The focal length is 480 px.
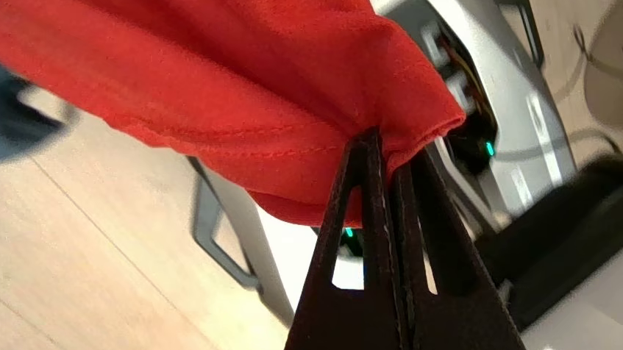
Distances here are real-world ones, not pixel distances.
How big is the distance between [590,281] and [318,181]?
0.612 ft

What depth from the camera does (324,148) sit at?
0.153m

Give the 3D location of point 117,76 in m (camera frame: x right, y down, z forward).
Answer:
(-0.063, -0.032, 0.159)

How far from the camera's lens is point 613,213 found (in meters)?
0.279

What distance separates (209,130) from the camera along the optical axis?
6.16 inches

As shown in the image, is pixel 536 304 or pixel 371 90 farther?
pixel 536 304

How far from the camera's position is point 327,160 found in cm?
15.4

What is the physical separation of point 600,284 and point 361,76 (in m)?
0.194

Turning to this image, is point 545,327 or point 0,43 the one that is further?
point 545,327

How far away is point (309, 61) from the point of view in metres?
0.149

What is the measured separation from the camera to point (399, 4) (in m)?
0.626

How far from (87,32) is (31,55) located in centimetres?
2.1

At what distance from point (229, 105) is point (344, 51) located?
0.041m

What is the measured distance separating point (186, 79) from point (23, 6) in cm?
5.6

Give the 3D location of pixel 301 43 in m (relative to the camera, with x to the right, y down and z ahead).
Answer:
(-0.003, -0.041, 0.148)

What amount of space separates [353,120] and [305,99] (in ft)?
0.058

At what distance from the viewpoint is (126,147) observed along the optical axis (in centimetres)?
91.2

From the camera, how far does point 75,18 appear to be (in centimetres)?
15.4

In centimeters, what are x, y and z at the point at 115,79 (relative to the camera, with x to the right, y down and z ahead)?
(-6.4, -3.2, 16.0)

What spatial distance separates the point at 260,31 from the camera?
6.02 inches

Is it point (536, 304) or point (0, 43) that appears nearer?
point (0, 43)
